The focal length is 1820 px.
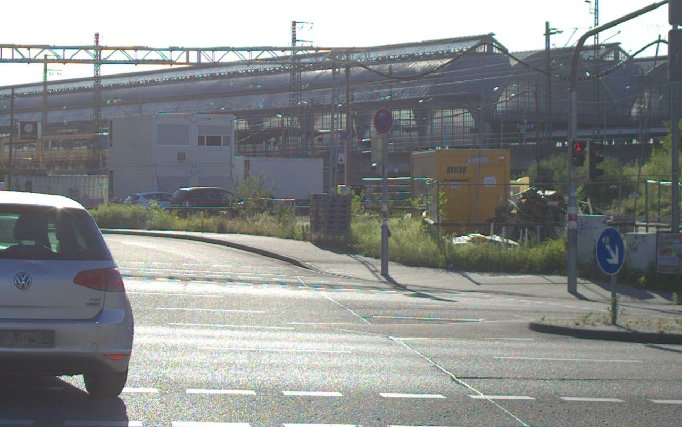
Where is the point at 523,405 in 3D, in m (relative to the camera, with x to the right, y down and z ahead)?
(1.32, 1.39, 13.31)

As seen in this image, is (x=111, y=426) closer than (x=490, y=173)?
Yes

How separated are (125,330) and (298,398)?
1.91m

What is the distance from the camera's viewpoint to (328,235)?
53471 millimetres

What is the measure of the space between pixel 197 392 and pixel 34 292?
2208 mm

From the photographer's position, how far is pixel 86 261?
11787 mm

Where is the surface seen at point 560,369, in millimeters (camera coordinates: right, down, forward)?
(1998, 1407, 16692)

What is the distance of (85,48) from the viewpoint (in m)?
50.9

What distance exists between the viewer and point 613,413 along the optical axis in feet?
42.8

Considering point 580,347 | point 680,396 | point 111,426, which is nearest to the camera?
point 111,426

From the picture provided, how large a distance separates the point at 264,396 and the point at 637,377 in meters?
4.34

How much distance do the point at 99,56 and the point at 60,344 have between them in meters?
39.7

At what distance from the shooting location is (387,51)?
171 feet

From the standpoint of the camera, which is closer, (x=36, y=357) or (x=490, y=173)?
(x=36, y=357)

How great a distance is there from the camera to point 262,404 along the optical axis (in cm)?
1277

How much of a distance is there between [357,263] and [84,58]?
11.9 metres

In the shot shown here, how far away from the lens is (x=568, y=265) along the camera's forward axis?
42.2 metres

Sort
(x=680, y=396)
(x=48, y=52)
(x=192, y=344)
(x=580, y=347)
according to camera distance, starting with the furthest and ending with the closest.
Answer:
(x=48, y=52) > (x=580, y=347) > (x=192, y=344) > (x=680, y=396)

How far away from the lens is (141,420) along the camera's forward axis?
11.7 metres

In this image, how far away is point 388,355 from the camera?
58.0ft

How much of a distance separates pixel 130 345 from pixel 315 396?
2.09 metres

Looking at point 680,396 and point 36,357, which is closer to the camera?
point 36,357

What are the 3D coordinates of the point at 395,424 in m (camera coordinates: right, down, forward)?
(0.36, 1.38, 12.04)
